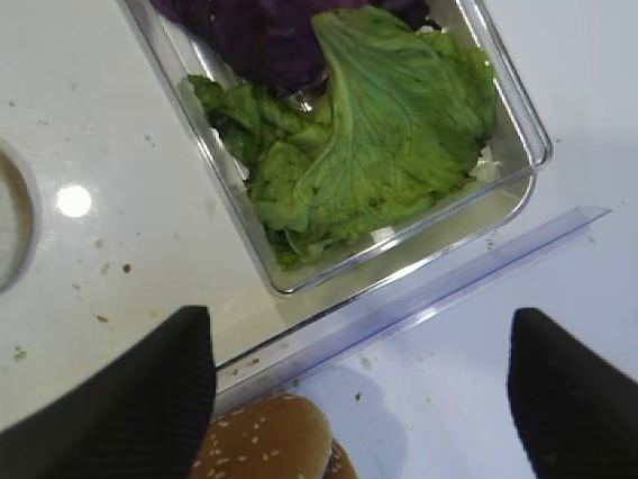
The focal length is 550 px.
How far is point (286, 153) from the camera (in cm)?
25.4
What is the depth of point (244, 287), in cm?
27.1
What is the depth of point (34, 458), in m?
0.066
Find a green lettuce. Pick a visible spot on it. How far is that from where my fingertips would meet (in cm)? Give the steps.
Where the fingertips would meet: at (361, 349), depth ~ 11.9 cm
Green lettuce: at (390, 142), depth ~ 25.2 cm
Ahead = object depth - fingertip depth = 25.2 - 11.9 = 13.3 cm
Right of the fingertips ~ 1.3 cm
Down from the fingertips ~ -5.9 cm
Total distance = sqrt(ahead**2 + right**2 + down**2) = sqrt(13.3**2 + 1.3**2 + (-5.9)**2) = 14.6 cm
